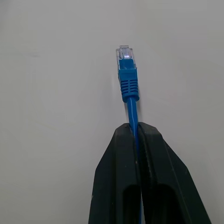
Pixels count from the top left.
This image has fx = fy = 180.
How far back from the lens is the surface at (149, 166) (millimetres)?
Looking through the camera, the surface at (149, 166) is about 65 mm away.

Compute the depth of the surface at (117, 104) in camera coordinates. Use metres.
The surface at (117, 104) appears at a camera distance of 0.129 m.

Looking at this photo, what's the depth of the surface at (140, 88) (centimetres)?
From the lens, the surface at (140, 88) is about 13.6 cm away.

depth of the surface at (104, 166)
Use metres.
The surface at (104, 166) has a depth from the camera of 0.067 m.

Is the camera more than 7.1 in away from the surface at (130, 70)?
no

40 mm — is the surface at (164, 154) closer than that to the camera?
no

